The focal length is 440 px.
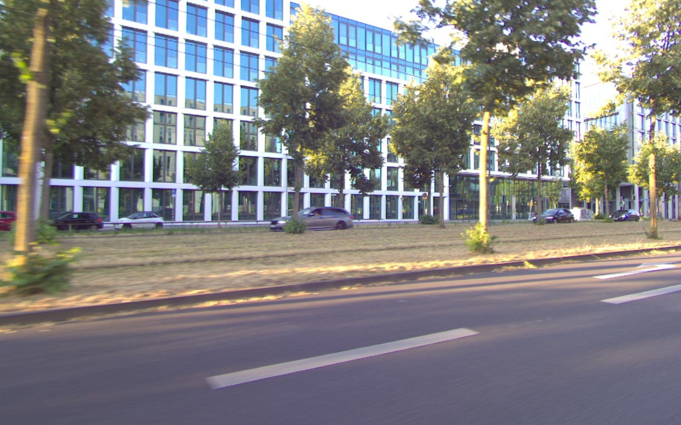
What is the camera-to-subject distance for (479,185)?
1173 cm

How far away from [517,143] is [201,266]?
28.0m

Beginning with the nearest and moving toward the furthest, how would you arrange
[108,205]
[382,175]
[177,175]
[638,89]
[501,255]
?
[501,255] → [638,89] → [108,205] → [177,175] → [382,175]

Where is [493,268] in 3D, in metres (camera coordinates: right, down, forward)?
(3.26, 1.15, 9.46)

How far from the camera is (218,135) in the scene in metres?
29.0

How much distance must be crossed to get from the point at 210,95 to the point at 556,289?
4007 cm

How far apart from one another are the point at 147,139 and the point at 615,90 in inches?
1398

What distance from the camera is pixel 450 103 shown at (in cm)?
2539

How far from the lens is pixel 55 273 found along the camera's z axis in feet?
20.4

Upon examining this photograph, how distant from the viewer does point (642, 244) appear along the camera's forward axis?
1390cm

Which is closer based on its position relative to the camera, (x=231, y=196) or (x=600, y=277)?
(x=600, y=277)

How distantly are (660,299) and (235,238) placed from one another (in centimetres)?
1364

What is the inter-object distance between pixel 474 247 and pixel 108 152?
67.5 ft

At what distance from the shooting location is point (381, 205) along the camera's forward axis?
53878 millimetres

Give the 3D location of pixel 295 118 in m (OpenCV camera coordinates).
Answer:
(-2.12, -4.22, 20.45)

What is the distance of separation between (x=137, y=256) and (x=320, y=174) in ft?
80.8

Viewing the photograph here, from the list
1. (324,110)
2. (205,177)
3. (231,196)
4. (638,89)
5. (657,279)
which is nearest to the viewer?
(657,279)

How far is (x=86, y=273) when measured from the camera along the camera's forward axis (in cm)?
840

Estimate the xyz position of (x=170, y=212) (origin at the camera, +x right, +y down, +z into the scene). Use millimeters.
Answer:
(-14528, 7, 37426)

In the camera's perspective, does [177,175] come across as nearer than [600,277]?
No

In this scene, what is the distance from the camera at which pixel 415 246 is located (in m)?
13.7

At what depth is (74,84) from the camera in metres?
14.8

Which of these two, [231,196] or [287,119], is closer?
[287,119]
